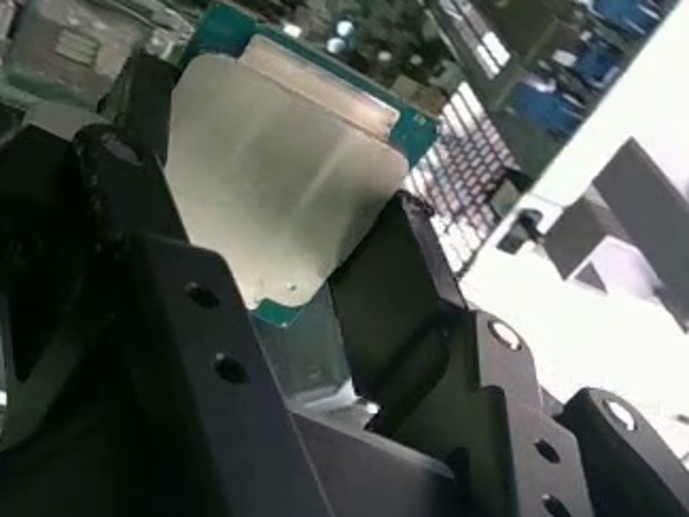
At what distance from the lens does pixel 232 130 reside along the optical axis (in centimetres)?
13.7

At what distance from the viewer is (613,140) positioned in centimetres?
28.8

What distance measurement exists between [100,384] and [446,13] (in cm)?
32.9

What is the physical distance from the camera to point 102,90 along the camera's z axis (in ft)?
1.323

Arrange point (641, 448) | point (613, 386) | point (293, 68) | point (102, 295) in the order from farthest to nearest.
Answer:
point (613, 386) → point (293, 68) → point (641, 448) → point (102, 295)

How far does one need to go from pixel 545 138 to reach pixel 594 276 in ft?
0.700

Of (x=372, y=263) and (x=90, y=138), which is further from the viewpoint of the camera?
(x=372, y=263)

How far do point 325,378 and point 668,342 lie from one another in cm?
31.6

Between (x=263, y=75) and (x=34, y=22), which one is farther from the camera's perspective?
(x=34, y=22)

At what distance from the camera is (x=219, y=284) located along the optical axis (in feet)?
0.288

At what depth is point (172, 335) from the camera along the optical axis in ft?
0.250

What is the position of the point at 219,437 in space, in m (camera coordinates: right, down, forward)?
(-0.010, 0.015, 0.069)

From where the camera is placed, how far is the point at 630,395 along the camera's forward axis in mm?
629

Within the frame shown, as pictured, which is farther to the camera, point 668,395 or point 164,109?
point 668,395

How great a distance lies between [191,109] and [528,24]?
0.713ft

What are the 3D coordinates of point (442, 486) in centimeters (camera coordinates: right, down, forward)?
(1.0, 2.4, 9.4)

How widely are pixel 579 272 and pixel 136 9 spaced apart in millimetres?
288

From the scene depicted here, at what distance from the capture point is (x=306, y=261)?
15.4cm

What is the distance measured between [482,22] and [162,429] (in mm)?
311

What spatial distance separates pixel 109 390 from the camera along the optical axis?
0.271 ft

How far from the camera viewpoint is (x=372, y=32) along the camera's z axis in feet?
1.351

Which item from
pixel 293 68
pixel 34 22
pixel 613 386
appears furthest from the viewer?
pixel 613 386

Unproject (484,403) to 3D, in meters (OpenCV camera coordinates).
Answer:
(0.016, 0.017, 0.104)
